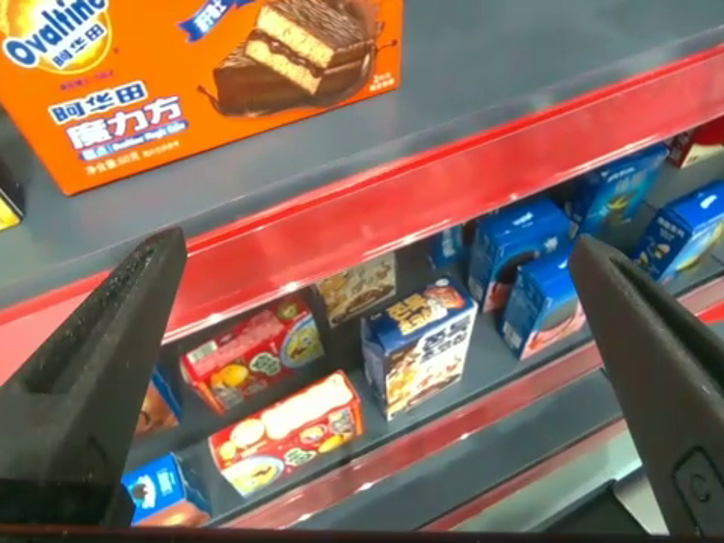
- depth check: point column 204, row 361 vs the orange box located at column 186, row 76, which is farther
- Point column 204, row 361.
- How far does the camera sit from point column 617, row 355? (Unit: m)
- 0.109 metres.
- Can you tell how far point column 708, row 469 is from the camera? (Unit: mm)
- 81 millimetres.
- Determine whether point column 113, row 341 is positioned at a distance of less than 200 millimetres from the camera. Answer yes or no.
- Yes.
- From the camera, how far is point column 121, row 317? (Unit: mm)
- 92 millimetres.
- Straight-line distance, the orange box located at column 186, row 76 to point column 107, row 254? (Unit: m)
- 0.078 metres.
